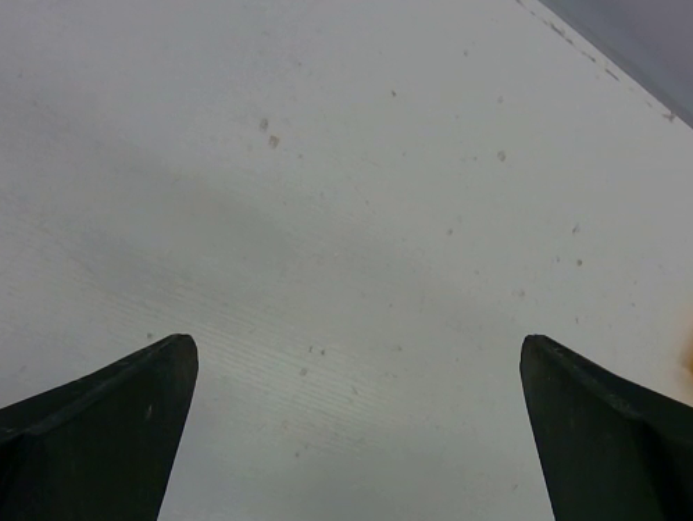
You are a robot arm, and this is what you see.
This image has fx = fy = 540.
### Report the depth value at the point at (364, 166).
355 mm

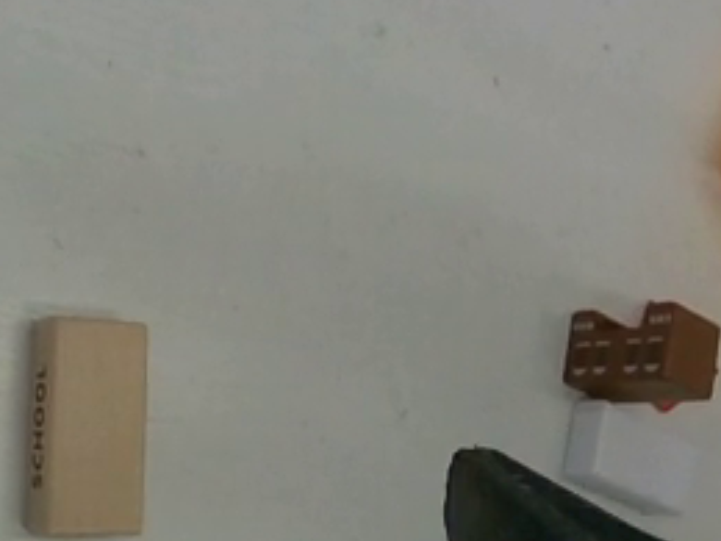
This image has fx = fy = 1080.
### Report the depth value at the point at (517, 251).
428 mm

